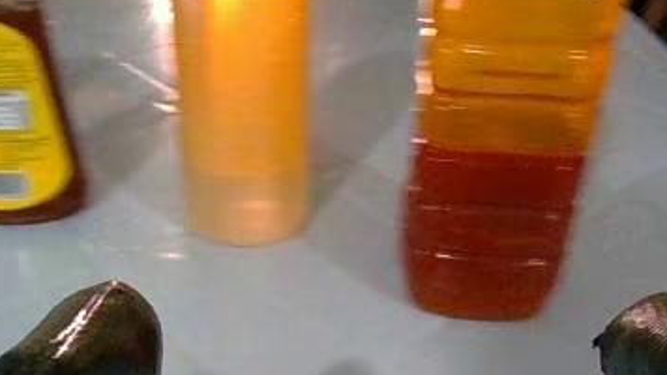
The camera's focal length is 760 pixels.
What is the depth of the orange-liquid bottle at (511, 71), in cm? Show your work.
Physical span ≈ 5.4 cm
Opposite edges: (423, 57), (606, 88)
Span in the image = √((606 - 423)² + (88 - 57)²) = 186 px
Distance = focal length × physical span / span in the image = 760 × 5.4 / 186 = 22.1 cm
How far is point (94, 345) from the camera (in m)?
0.08
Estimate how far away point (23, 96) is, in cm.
28.0
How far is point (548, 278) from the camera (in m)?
0.25
